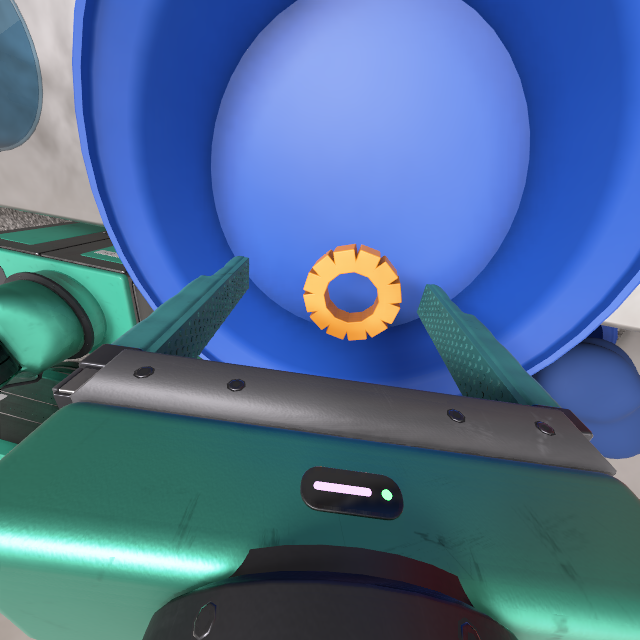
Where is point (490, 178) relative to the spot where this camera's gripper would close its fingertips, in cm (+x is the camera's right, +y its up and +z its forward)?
(14.4, 10.4, 4.7)

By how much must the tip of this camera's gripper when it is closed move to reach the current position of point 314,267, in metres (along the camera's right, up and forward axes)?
(-0.015, 0.011, -0.012)

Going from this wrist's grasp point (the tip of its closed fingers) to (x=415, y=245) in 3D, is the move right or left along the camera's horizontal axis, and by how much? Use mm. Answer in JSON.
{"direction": "right", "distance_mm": 89}

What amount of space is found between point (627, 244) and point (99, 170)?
38.2 cm

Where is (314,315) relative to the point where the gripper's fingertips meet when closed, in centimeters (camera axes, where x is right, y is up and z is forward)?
(-1.6, -2.2, 0.5)

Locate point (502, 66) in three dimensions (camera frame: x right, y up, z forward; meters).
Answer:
(0.144, 0.200, 0.219)

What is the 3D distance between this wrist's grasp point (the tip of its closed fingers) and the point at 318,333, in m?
0.145

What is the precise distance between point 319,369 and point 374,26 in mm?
304

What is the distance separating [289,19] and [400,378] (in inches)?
12.97

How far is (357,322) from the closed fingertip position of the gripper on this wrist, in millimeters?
32

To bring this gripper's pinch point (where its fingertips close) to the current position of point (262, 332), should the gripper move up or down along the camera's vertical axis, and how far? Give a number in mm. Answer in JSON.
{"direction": "down", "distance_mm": 40}

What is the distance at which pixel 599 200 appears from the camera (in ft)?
0.624

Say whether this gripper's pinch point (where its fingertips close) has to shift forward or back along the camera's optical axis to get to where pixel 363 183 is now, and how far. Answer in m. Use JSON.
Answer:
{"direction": "forward", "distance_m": 0.067}

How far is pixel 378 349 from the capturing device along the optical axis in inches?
12.56

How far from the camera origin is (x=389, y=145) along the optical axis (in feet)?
0.838

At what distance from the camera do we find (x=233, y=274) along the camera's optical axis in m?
0.169

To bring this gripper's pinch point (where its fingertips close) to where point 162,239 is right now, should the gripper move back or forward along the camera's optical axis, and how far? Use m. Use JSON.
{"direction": "forward", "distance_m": 0.053}

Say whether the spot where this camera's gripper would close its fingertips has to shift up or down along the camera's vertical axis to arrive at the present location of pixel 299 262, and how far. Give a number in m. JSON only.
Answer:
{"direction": "up", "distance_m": 0.041}

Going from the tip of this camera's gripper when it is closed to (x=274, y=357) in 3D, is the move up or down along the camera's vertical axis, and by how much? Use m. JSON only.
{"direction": "down", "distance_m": 0.067}

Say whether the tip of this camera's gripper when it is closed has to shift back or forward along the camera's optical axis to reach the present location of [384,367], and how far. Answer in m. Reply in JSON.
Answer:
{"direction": "forward", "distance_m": 0.091}
